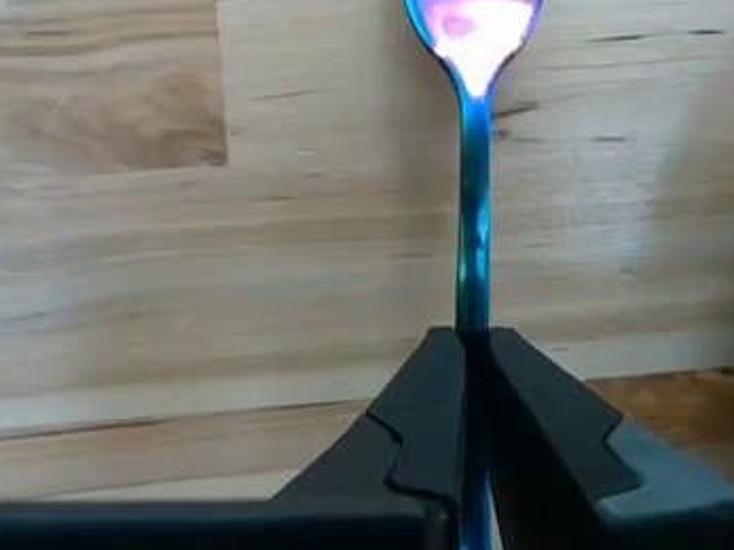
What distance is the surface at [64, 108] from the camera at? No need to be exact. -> 0.13 metres
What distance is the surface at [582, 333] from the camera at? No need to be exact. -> 0.14 metres
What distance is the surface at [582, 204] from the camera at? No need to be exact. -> 0.13 metres
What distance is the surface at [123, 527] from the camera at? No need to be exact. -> 0.04 metres
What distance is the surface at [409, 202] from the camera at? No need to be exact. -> 0.13 metres
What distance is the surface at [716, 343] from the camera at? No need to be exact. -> 0.14 metres
